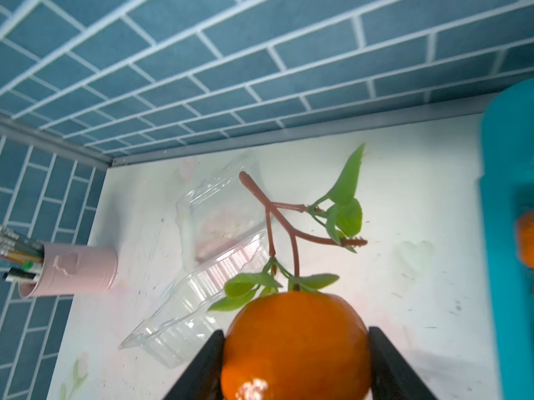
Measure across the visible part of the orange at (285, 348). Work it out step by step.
Physical span ≈ 4.7 cm
Edge pixels: (224, 348), (368, 348)
Span in pixels = 368 − 224 = 144 px
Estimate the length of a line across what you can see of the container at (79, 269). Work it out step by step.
Physical span ≈ 9.1 cm
Edge pixels: (65, 244), (69, 294)
Span in pixels = √((69 − 65)² + (294 − 244)²) = 50 px
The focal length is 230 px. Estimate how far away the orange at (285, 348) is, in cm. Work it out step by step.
Distance = focal length × physical span ÷ span in pixels = 230 × 4.7 ÷ 144 = 7.5 cm
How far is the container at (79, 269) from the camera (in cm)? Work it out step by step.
Distance = focal length × physical span ÷ span in pixels = 230 × 9.1 ÷ 50 = 41.9 cm
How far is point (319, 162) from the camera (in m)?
0.345
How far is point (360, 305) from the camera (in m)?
0.275
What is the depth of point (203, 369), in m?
0.067
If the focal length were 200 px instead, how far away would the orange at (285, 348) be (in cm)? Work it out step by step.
Distance = focal length × physical span ÷ span in pixels = 200 × 4.7 ÷ 144 = 6.5 cm
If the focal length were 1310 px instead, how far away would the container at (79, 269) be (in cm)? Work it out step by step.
Distance = focal length × physical span ÷ span in pixels = 1310 × 9.1 ÷ 50 = 238.4 cm
